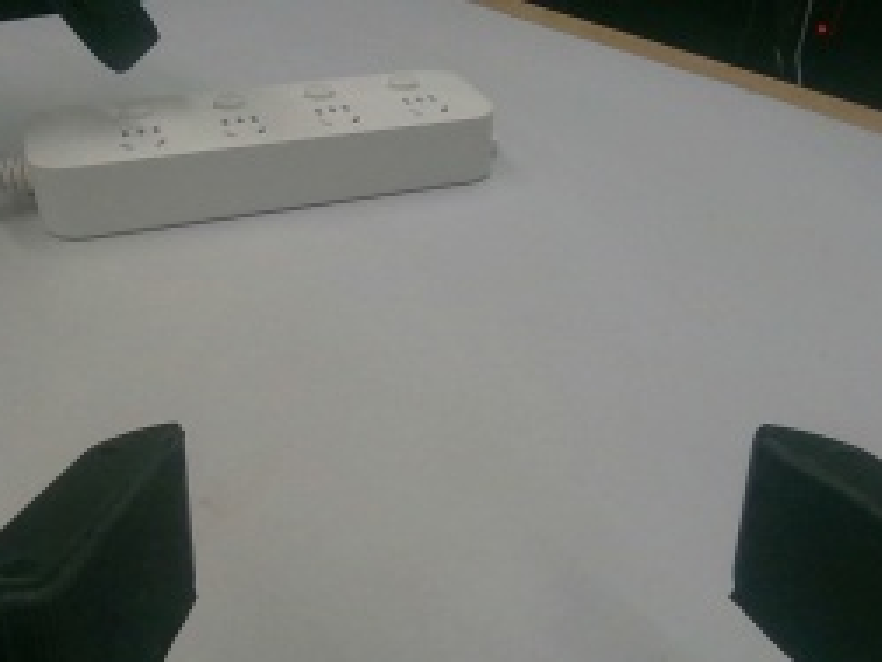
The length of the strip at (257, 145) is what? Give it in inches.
7.6
